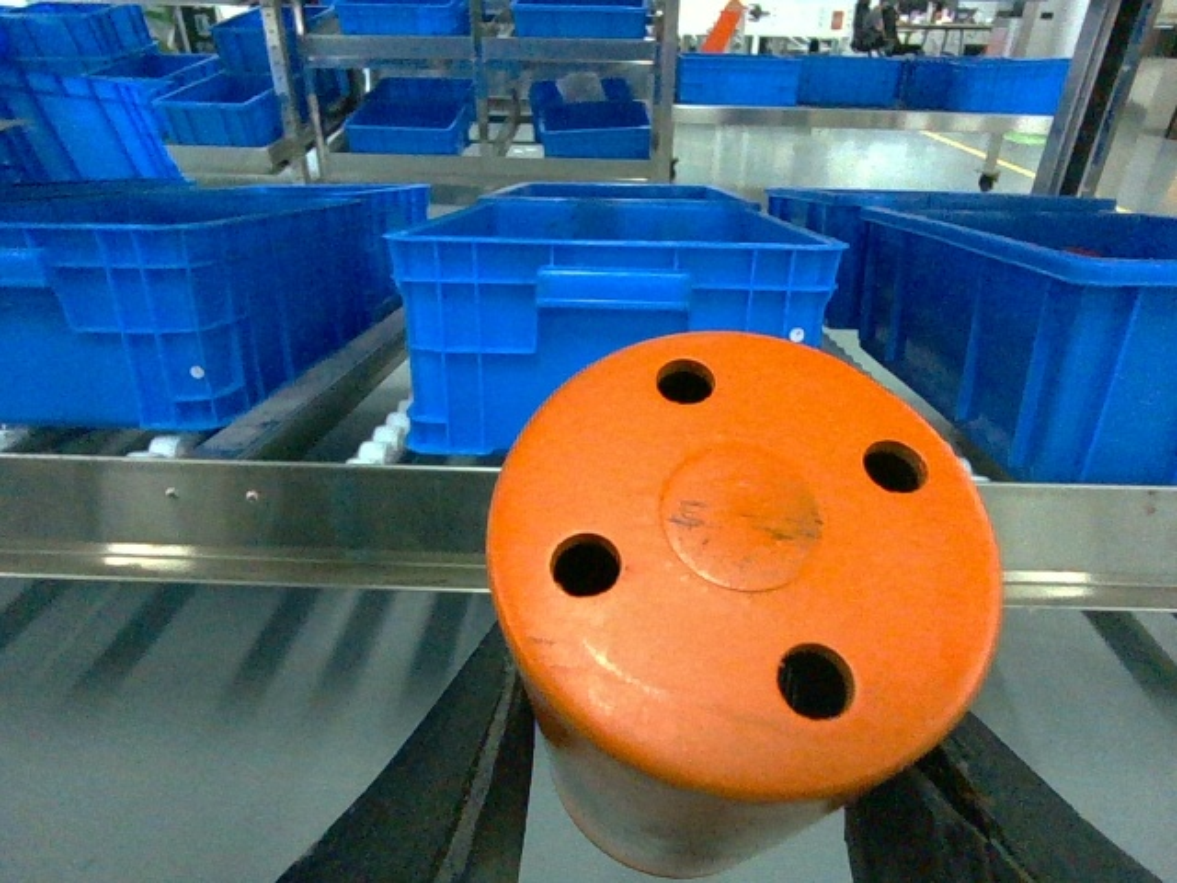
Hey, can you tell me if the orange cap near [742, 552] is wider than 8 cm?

no

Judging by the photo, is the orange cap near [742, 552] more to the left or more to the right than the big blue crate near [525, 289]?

right

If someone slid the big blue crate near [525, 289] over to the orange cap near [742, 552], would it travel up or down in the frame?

down

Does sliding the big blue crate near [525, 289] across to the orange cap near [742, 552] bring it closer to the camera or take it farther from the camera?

closer

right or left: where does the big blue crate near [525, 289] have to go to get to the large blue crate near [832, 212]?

right

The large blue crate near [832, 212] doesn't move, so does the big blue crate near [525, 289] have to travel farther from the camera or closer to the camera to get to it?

farther

